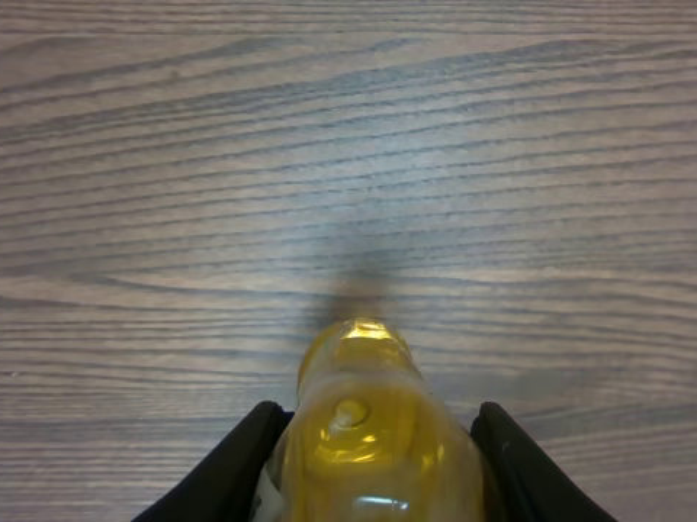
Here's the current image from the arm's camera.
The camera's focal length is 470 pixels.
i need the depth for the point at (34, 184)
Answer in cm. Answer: Maybe 24.3 cm.
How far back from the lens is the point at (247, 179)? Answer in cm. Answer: 24.1 cm, roughly.
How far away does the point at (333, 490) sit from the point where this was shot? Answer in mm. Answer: 67 mm.
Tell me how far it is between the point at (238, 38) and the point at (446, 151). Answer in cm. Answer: I'd say 12.0 cm.
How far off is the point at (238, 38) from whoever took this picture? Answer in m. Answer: Looks like 0.242 m.
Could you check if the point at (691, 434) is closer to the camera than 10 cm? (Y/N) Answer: N
